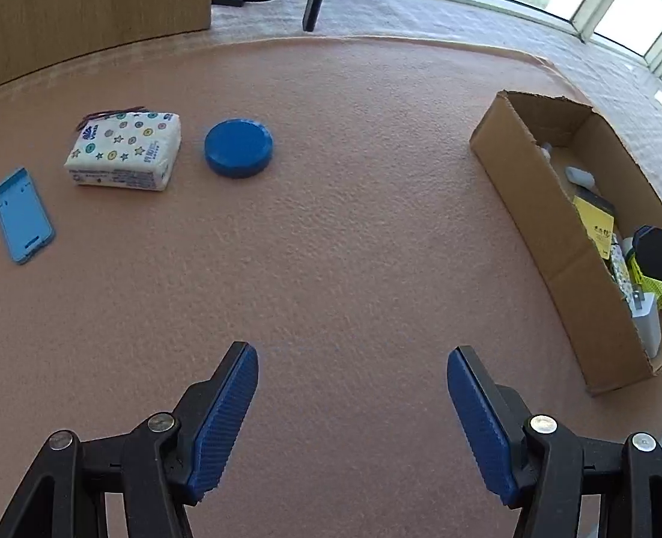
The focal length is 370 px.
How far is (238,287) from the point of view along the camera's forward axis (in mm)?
212

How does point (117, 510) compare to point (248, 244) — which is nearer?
point (117, 510)

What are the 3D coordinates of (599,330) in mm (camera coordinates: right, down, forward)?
(187, 46, 207)

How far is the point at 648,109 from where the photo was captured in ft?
1.975

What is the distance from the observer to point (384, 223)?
25.3 centimetres

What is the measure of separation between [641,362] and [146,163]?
0.345 meters

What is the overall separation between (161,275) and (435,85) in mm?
328

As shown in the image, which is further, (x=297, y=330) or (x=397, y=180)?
(x=397, y=180)

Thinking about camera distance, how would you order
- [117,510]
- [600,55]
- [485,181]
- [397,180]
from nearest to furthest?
1. [117,510]
2. [397,180]
3. [485,181]
4. [600,55]

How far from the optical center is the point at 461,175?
293mm

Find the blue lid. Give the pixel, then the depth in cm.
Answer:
[239, 147], 24.3 cm

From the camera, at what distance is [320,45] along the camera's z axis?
0.345 meters

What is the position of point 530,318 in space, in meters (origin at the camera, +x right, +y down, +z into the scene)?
(0.145, 0.038, 0.241)

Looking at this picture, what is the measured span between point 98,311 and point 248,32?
326mm

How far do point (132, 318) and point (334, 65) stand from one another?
295mm

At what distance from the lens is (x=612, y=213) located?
11.64 inches

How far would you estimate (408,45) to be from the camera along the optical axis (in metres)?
0.386

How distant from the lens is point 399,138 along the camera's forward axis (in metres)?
0.298
